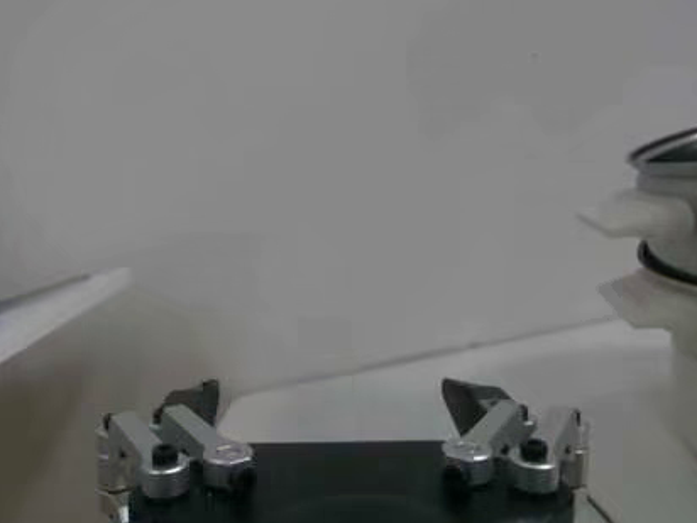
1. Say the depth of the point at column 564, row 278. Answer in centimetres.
69 cm.
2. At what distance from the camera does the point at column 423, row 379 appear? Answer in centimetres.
65 cm.
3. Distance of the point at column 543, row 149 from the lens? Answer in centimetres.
66 cm.
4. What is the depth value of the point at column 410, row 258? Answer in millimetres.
697 mm.
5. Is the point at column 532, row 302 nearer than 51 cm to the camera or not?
Nope.
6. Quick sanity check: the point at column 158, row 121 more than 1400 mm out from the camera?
Nope.
